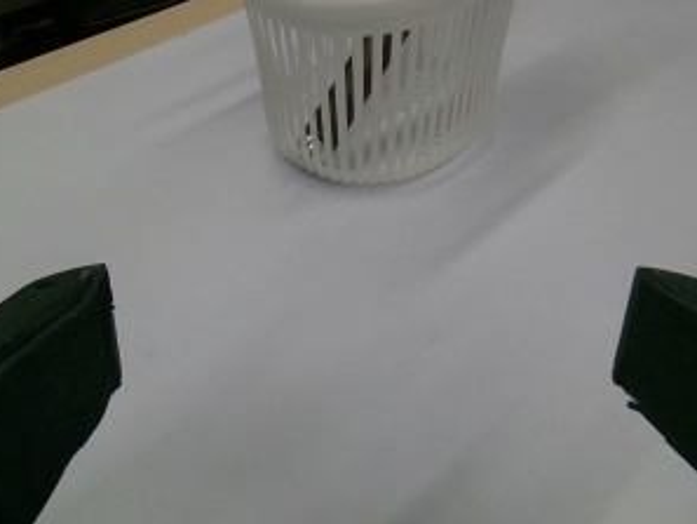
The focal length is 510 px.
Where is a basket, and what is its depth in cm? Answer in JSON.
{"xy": [379, 90], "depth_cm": 20.9}
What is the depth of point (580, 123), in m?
0.284
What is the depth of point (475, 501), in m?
0.159
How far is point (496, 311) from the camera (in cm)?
20.5
